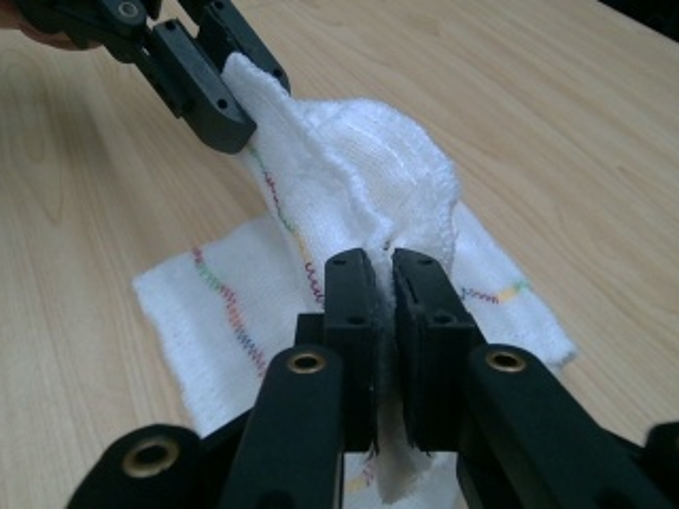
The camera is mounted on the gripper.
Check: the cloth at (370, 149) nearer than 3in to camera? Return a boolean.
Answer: false
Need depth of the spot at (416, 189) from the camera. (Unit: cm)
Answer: 11.8cm
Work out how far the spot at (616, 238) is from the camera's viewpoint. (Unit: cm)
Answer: 24.0cm
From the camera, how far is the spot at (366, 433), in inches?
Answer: 2.9in
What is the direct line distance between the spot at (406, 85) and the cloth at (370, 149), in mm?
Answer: 210mm
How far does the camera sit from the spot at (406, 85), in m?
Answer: 0.315m
